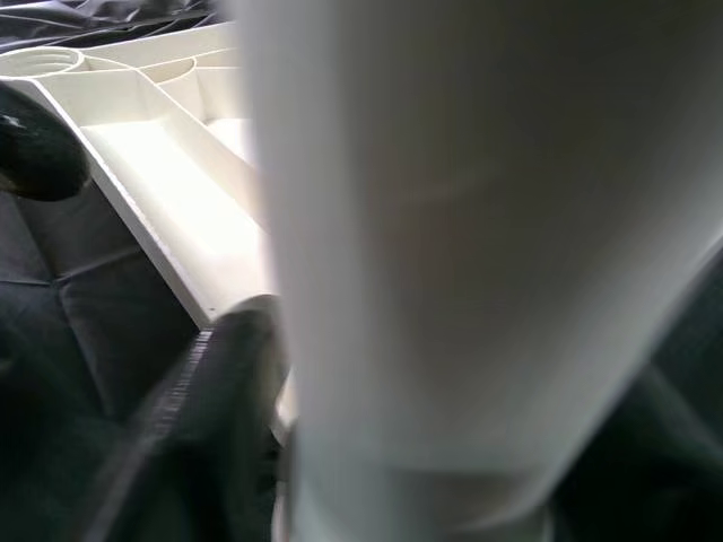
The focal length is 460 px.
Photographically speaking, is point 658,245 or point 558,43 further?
point 658,245

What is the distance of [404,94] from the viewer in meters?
0.062

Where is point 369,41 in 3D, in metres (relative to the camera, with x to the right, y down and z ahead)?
(0.001, -0.032, 0.065)

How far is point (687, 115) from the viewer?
2.62 inches

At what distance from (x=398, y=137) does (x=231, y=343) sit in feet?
0.128

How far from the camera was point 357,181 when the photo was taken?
0.069 meters

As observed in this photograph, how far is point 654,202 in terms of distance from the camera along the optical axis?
7.4 cm

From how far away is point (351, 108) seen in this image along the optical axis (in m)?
0.068

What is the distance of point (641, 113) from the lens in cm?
6.4

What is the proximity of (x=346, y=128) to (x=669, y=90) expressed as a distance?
0.046 meters

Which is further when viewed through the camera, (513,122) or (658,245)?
(658,245)

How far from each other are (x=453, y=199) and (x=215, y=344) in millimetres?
41

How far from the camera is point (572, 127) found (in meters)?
0.060

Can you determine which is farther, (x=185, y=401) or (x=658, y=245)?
(x=658, y=245)

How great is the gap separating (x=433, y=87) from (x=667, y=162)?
41mm

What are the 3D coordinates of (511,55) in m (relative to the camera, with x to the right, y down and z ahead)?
(0.019, -0.027, 0.058)

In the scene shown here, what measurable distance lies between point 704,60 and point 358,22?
4.8cm

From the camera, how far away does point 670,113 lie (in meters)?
0.066

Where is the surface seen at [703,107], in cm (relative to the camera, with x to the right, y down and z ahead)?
(5.0, -2.3, 6.6)

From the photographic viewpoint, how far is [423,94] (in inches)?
2.40

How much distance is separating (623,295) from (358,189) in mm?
45
